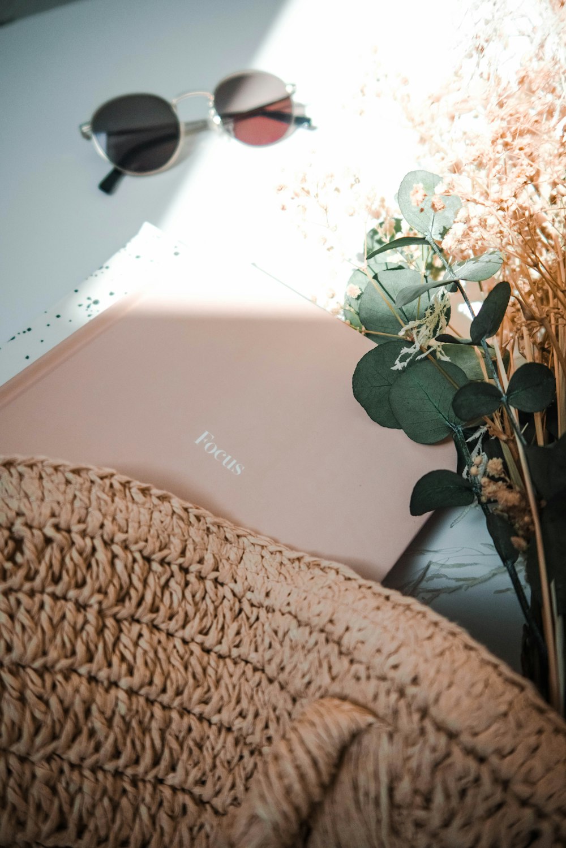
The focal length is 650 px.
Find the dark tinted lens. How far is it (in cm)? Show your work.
Pixel: (137, 132)
Edge pixels: (93, 119), (178, 143)
Size in the image = sqrt((178 - 93)^2 + (143 - 119)^2) = 88 px
True size: about 5.8 cm
Depth = focal length * true size / size in the image = 650 * 5.8 / 88 = 42.8 cm
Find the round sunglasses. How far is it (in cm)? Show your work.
Pixel: (164, 130)
Edge pixels: (94, 145), (292, 101)
Size in the image = sqrt((292 - 94)^2 + (145 - 101)^2) = 203 px
True size: about 13.4 cm
Depth = focal length * true size / size in the image = 650 * 13.4 / 203 = 42.9 cm
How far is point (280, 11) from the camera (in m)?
0.454
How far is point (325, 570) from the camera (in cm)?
26.8
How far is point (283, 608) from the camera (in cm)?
26.2
